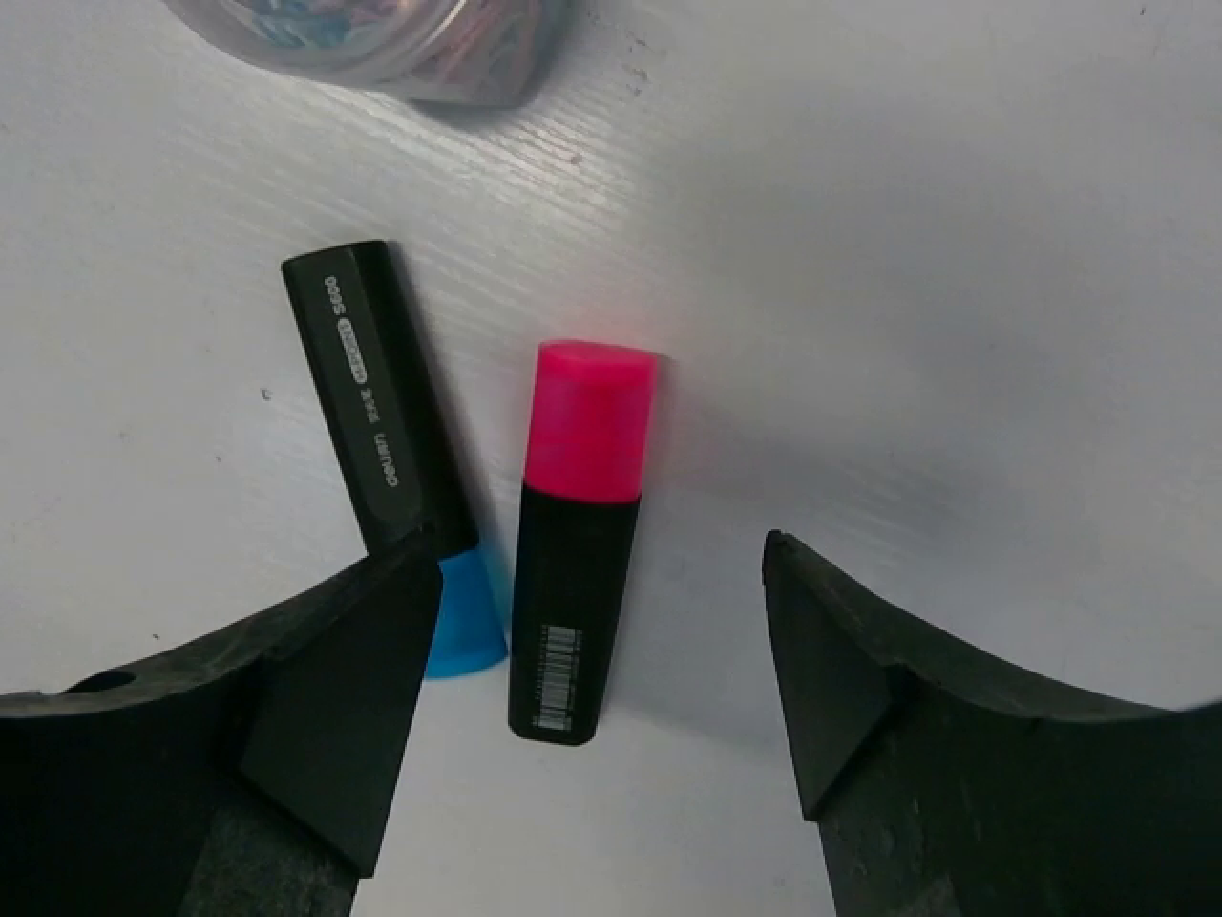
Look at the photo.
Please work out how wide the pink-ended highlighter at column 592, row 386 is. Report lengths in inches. 1.0 in
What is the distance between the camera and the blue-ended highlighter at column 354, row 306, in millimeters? 159 mm
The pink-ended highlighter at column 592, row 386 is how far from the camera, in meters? 0.157 m
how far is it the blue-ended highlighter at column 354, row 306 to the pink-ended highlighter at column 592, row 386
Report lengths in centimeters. 5.4 cm
